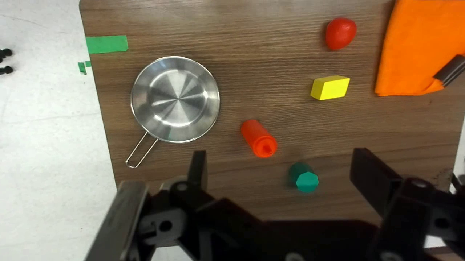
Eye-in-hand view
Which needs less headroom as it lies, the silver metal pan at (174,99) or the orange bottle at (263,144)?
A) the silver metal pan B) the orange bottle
A
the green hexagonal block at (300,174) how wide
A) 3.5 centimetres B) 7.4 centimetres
A
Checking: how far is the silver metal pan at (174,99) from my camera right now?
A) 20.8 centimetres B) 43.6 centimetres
B
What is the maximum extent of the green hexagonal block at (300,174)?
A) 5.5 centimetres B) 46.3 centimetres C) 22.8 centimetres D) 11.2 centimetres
A
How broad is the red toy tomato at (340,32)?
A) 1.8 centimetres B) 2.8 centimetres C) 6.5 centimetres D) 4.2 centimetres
D
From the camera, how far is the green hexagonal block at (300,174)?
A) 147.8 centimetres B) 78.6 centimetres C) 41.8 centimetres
C
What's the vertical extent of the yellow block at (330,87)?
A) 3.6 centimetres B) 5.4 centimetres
A
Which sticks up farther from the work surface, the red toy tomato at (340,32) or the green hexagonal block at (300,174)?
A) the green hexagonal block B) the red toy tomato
A
